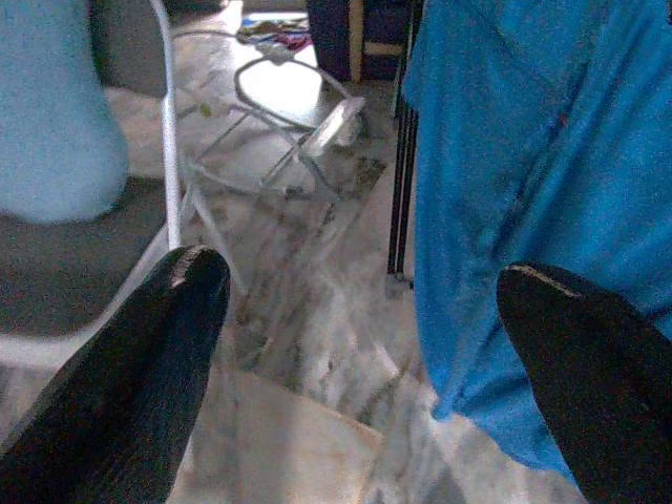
<question>2000 mm: is the surface at (x=301, y=390) farther than that from the camera?</question>
<answer>No.</answer>
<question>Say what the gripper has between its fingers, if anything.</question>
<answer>nothing, it's empty</answer>
<question>Depth of the marble floor at (x=314, y=316) minus depth of the surface at (x=377, y=407)?</question>
<answer>Approximately 139 mm.</answer>
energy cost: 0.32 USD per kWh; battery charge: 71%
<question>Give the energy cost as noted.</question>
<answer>0.32 USD per kWh</answer>
<question>how far the surface at (x=301, y=390) from the marble floor at (x=314, y=316)</question>
<answer>Approximately 175 mm.</answer>
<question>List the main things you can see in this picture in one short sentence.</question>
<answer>There is a hanging blue cloth, a chair with a light blue item on it, a marbled floor, some metal tubing and two black gripper fingers.</answer>
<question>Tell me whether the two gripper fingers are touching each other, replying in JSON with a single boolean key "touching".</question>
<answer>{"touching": false}</answer>
